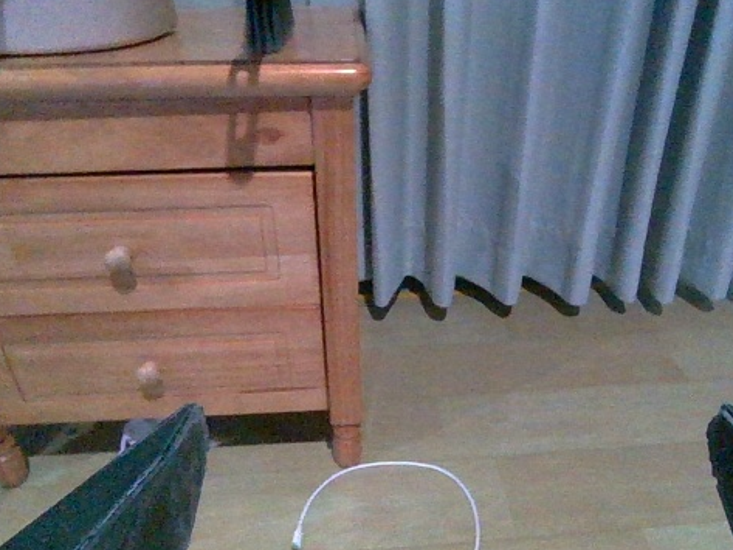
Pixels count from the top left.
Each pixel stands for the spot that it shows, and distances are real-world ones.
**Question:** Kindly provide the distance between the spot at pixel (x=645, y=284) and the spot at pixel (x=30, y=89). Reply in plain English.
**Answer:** A string stretched from the spot at pixel (x=645, y=284) to the spot at pixel (x=30, y=89) would measure 962 millimetres.

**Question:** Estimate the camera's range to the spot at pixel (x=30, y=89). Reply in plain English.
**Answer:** The z-distance from the camera to the spot at pixel (x=30, y=89) is 517 millimetres.

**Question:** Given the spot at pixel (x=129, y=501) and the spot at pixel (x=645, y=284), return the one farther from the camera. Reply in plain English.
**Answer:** Out of the spot at pixel (x=129, y=501) and the spot at pixel (x=645, y=284), the one further from the camera is the spot at pixel (x=645, y=284).

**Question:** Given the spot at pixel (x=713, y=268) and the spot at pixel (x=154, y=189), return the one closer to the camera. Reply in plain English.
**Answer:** Of the two, the spot at pixel (x=713, y=268) and the spot at pixel (x=154, y=189), the one nearest the camera is the spot at pixel (x=154, y=189).

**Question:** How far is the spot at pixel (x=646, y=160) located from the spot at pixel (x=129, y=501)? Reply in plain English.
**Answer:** In the real scene, the spot at pixel (x=646, y=160) and the spot at pixel (x=129, y=501) are separated by 965 millimetres, point to point.

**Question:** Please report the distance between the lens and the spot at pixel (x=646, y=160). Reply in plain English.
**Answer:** In this image, the depth of the spot at pixel (x=646, y=160) is roughly 907 millimetres.

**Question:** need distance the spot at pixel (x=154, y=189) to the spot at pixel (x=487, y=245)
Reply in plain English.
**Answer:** A straight line from the spot at pixel (x=154, y=189) to the spot at pixel (x=487, y=245) would be 578 millimetres long.

